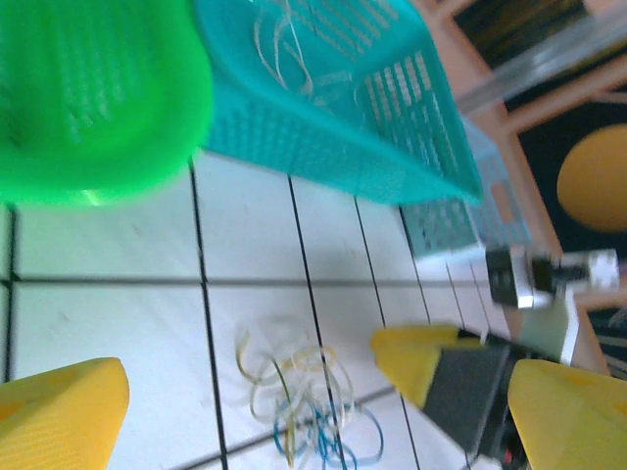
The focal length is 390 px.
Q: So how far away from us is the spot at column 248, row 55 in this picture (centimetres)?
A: approx. 35.6 cm
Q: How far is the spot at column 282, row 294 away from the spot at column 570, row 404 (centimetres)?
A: approx. 23.1 cm
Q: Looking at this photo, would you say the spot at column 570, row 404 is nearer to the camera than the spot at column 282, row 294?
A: yes
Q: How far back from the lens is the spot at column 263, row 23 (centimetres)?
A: approx. 38.8 cm
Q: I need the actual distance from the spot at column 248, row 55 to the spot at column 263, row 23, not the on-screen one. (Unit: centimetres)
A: approx. 5.7 cm
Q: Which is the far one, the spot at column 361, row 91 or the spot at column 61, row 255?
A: the spot at column 361, row 91
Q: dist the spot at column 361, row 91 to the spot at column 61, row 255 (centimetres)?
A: approx. 41.1 cm
